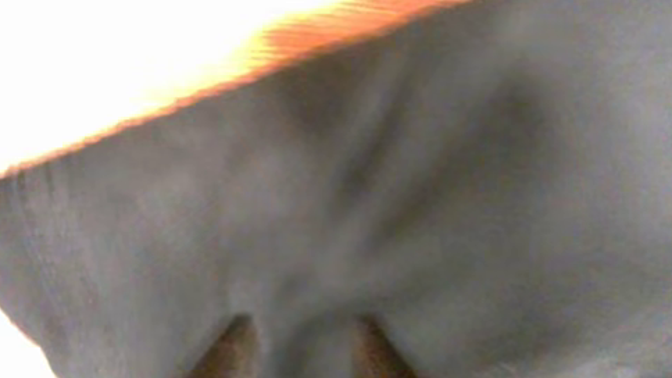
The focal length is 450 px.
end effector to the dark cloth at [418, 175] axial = 9 centimetres
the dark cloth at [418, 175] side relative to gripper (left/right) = right
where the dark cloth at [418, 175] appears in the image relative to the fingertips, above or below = above
